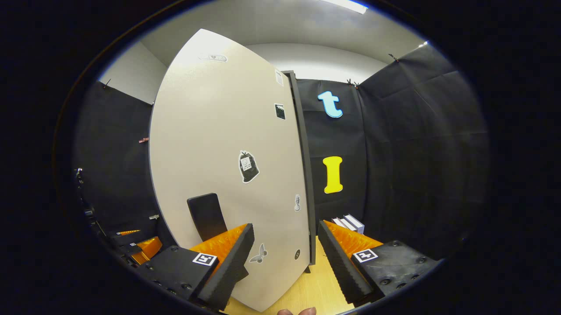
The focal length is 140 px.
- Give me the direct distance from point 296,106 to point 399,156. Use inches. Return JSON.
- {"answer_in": 30.7}
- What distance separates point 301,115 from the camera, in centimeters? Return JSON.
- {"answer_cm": 38.2}
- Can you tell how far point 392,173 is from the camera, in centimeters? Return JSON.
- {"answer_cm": 73.0}
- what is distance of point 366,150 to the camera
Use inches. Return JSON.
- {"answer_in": 38.6}
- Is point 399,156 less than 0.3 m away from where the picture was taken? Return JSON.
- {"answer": false}
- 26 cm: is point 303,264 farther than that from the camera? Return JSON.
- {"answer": true}
